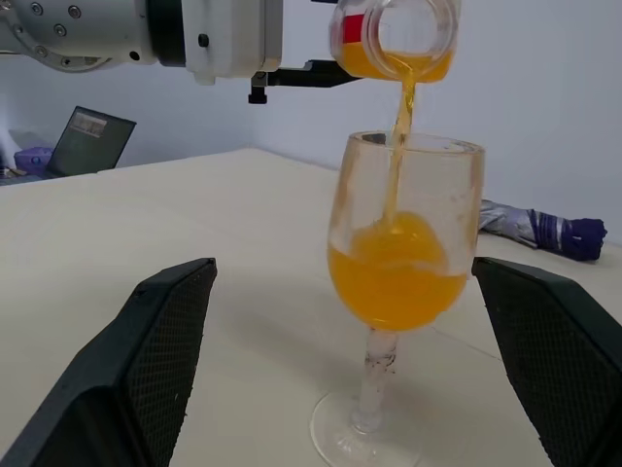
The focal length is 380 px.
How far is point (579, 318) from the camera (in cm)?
6.7
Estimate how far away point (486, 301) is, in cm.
9.9
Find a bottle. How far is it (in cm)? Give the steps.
Pixel: (383, 39)
Edge pixels: (330, 41), (455, 41)
Size in pixels = 455 − 330 = 125 px
Real size ≈ 6.7 cm
Distance = focal length × real size / size in pixels = 380 × 6.7 / 125 = 20.4 cm
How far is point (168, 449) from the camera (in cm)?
7.0
